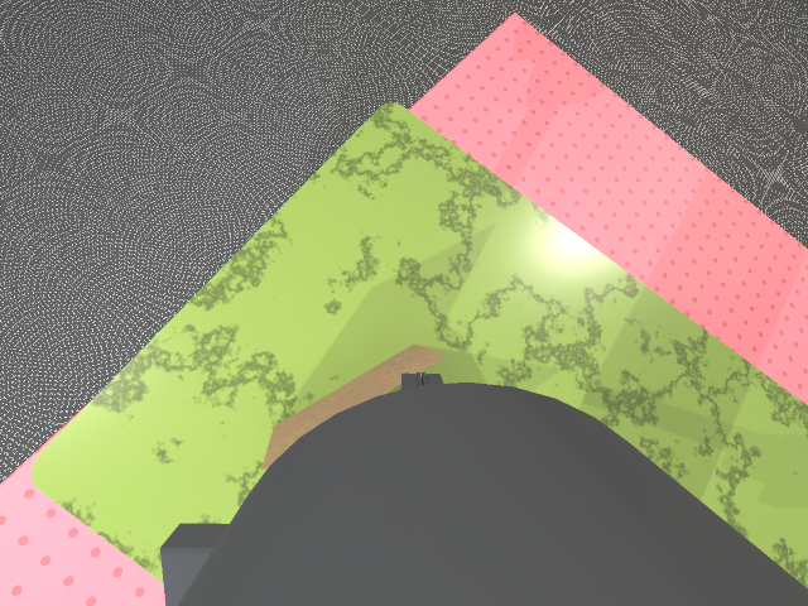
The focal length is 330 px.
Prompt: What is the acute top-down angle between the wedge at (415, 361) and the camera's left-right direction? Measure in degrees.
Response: 31°.

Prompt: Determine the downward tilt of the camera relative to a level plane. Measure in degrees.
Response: 74°.

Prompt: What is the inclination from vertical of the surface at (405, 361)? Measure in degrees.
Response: 14°.

